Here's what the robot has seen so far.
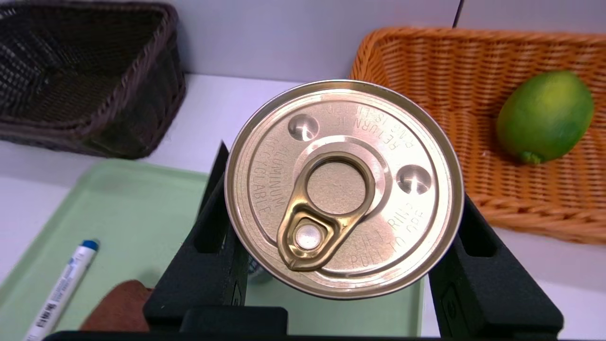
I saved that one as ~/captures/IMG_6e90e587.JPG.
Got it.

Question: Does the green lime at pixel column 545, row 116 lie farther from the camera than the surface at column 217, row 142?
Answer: No

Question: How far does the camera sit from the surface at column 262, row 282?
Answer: The estimated depth of the surface at column 262, row 282 from the camera is 275 mm.

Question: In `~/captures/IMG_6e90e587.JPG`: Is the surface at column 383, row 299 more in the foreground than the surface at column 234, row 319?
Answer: No

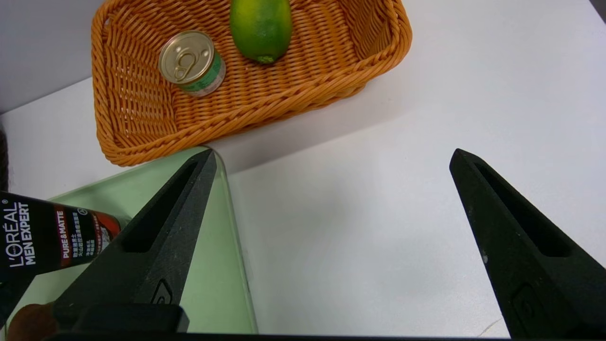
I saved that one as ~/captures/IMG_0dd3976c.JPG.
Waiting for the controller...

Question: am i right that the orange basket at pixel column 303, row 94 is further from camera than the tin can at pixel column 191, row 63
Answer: No

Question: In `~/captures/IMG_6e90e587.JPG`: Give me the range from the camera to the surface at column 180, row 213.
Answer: The range from the camera to the surface at column 180, row 213 is 326 mm.

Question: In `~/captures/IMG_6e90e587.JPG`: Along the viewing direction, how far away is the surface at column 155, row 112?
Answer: The scene depth at the surface at column 155, row 112 is 359 mm.

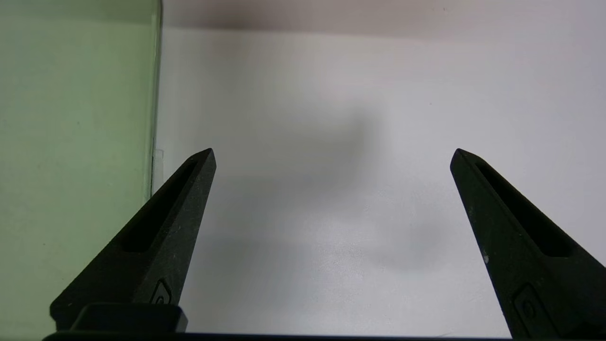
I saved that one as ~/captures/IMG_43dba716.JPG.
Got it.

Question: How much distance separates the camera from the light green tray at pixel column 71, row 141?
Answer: The distance from the camera to the light green tray at pixel column 71, row 141 is 210 mm.

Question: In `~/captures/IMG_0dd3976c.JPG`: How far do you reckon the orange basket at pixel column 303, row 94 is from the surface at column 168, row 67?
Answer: The Euclidean distance from the orange basket at pixel column 303, row 94 to the surface at column 168, row 67 measures 177 mm.

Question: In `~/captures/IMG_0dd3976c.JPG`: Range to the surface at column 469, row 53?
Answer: In camera coordinates, the surface at column 469, row 53 has a depth of 322 mm.

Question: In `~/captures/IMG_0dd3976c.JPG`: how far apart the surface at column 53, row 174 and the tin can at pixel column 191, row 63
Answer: The real-world distance between the surface at column 53, row 174 and the tin can at pixel column 191, row 63 is approximately 256 mm.

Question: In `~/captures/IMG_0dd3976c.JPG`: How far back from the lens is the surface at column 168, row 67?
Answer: The surface at column 168, row 67 is at a depth of 335 mm.

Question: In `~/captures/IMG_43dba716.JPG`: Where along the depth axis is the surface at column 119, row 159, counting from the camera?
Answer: From where the picture was taken, the surface at column 119, row 159 is about 210 mm away.

